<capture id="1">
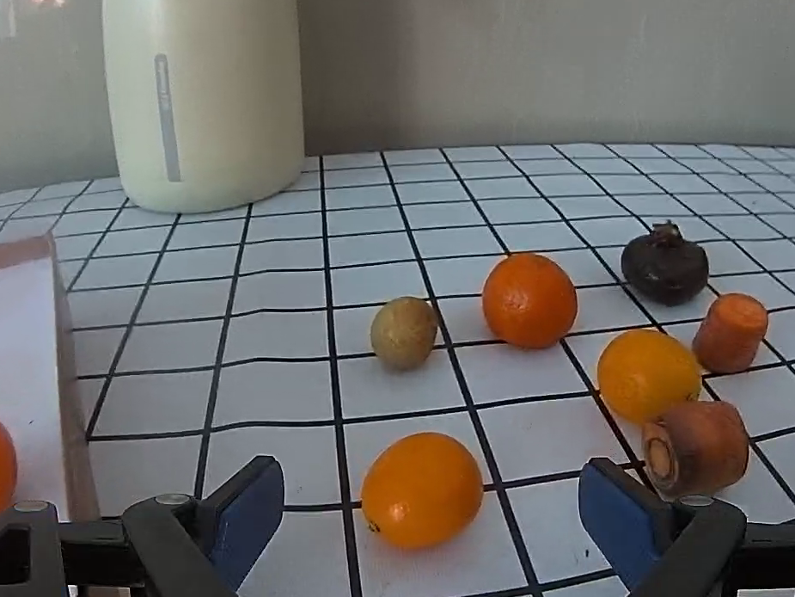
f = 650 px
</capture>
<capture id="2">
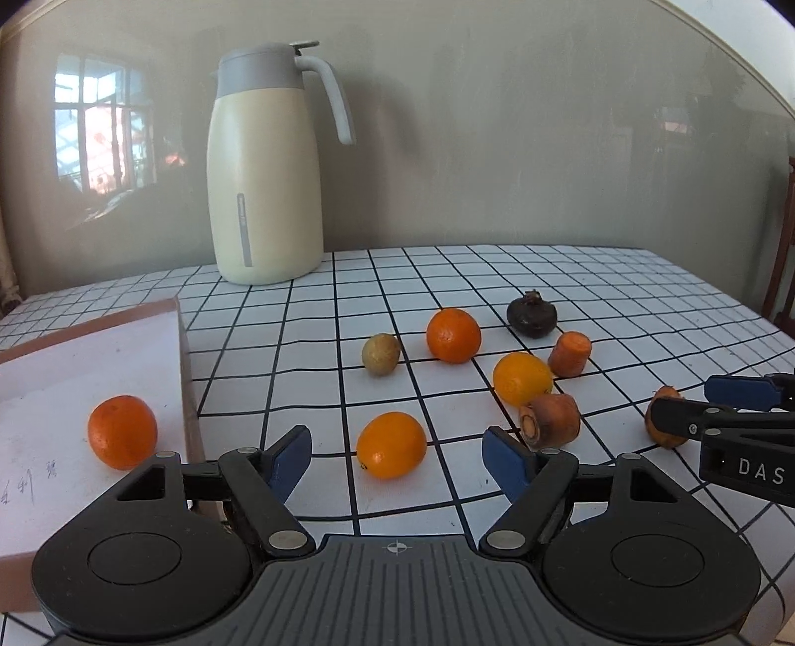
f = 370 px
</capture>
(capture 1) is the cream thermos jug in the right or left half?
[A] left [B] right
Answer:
[A] left
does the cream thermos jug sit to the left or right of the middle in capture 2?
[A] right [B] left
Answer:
[B] left
